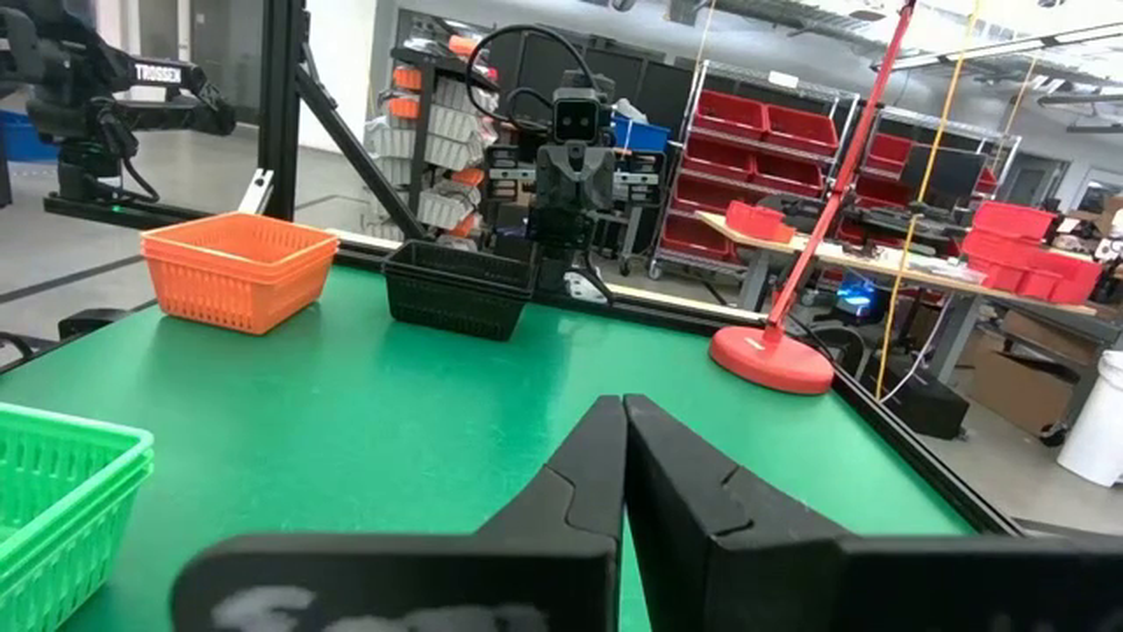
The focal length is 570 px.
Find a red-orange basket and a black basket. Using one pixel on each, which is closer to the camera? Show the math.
Red-orange basket: pixel (239, 264), depth ≈ 45.0 cm
Black basket: pixel (458, 290), depth ≈ 56.2 cm
Comparison: 45.0 < 56.2
Answer: red-orange basket
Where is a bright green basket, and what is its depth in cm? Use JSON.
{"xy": [76, 462], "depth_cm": 22.7}
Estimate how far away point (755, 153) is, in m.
3.66
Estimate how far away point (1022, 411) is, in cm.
281.2
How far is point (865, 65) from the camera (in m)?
3.94
